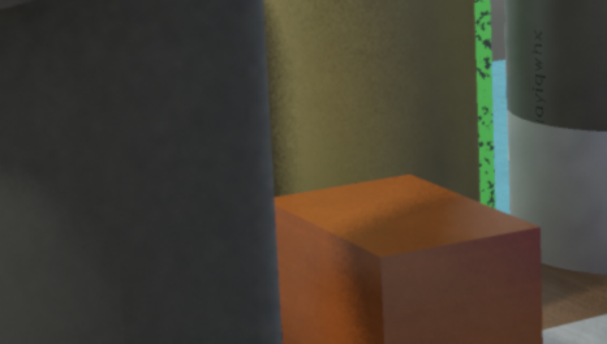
Of the block located at <417, 317> and the spot at <486, 107>, the more distant from the viewpoint is the spot at <486, 107>.
Of the spot at <5, 288> and the spot at <293, 127>, the more distant from the viewpoint is the spot at <293, 127>.
Of the spot at <14, 192> and the spot at <361, 73>, the more distant from the viewpoint is the spot at <361, 73>.
